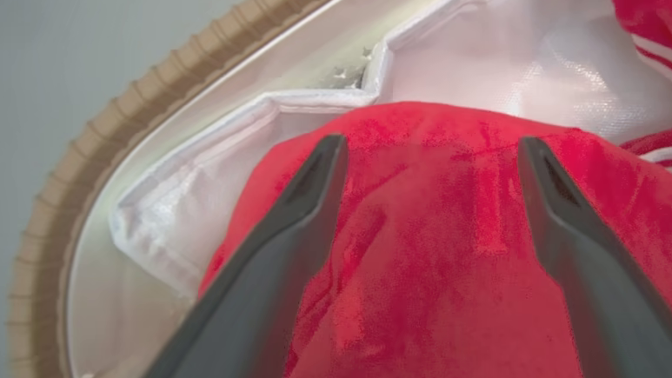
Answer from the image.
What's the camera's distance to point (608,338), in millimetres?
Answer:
61mm.
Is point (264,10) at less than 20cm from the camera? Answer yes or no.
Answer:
Yes.
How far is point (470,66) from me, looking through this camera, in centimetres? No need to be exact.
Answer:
17cm.
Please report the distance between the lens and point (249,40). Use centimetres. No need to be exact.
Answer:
12cm.
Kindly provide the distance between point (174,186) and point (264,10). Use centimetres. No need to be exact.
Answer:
6cm.
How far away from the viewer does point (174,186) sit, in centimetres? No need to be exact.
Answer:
14cm.
